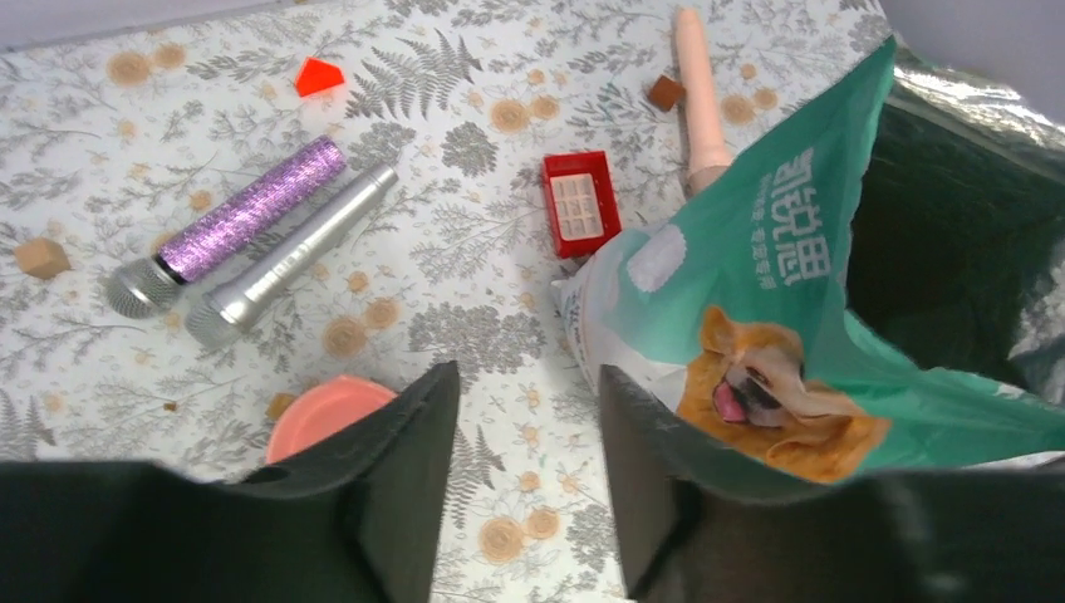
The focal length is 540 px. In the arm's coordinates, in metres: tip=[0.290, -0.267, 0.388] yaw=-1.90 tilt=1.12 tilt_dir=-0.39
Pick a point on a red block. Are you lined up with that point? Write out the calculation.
Red block: at (582, 202)
Spot straight below the gripper: (480, 420)
Error right in the image ≈ 0.100 m
Error up in the image ≈ 0.223 m
Image right, in the arm's axes = (cos(yaw), sin(yaw)) = (cos(-1.90), sin(-1.90)) = (-0.323, -0.946)
Image up, in the arm's axes = (-sin(yaw), cos(yaw)) = (0.946, -0.323)
Move = error right × image right + error up × image up = 0.100 × (-0.323, -0.946) + 0.223 × (0.946, -0.323) = (0.179, -0.167) m
New position = tip + move = (0.290, -0.267) + (0.179, -0.167) = (0.469, -0.434) m
Distance to move = √(0.179² + (-0.167)²) = 0.245 m
Lined up (within 0.02 m)? 0.245 ≥ 0.02, so no
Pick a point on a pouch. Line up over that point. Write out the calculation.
Pouch: at (779, 289)
Spot straight below the gripper: (480, 420)
Error right in the image ≈ 0.126 m
Error up in the image ≈ 0.051 m
Image right, in the arm's axes = (cos(yaw), sin(yaw)) = (cos(-1.90), sin(-1.90)) = (-0.323, -0.946)
Image up, in the arm's axes = (-sin(yaw), cos(yaw)) = (0.946, -0.323)
Move = error right × image right + error up × image up = 0.126 × (-0.323, -0.946) + 0.051 × (0.946, -0.323) = (0.008, -0.136) m
New position = tip + move = (0.290, -0.267) + (0.008, -0.136) = (0.298, -0.403) m
Distance to move = √(0.008² + (-0.136)²) = 0.136 m
Lined up to begin with (within 0.02 m)? 0.136 ≥ 0.02, so no
